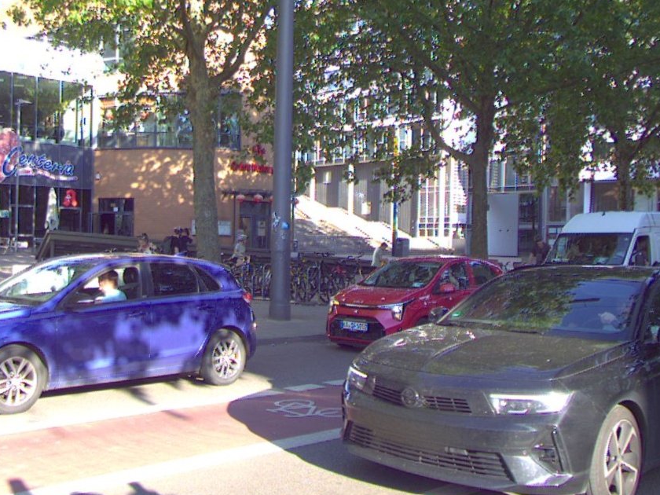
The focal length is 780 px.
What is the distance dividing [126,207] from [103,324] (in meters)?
38.2

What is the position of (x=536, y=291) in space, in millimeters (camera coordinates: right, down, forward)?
(1669, 354, 6811)

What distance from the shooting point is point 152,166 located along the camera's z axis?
44.1 m

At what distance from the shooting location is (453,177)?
73.8 meters

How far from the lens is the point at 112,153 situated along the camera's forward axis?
4454 centimetres

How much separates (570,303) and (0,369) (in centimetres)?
503

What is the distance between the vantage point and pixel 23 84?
150ft

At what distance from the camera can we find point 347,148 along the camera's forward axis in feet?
102

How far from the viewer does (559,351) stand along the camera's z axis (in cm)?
494

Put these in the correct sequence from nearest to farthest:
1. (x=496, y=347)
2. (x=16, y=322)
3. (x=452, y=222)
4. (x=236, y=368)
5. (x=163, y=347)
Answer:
(x=496, y=347)
(x=16, y=322)
(x=163, y=347)
(x=236, y=368)
(x=452, y=222)

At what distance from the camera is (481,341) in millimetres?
5298

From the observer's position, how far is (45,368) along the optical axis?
23.8 feet

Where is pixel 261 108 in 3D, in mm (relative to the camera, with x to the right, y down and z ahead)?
(-1641, -3120, 18241)

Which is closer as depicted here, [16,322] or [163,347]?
[16,322]

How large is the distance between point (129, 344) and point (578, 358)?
15.1ft

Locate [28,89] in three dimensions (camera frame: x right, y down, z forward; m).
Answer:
(-19.09, -9.67, 47.30)

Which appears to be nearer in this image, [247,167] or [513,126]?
[513,126]

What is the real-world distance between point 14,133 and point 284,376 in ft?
121

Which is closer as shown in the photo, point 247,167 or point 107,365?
point 107,365

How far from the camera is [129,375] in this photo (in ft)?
25.8

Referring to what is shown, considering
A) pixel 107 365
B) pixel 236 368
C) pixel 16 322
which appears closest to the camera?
pixel 16 322

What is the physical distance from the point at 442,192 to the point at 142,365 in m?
66.3

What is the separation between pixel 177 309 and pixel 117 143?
127ft
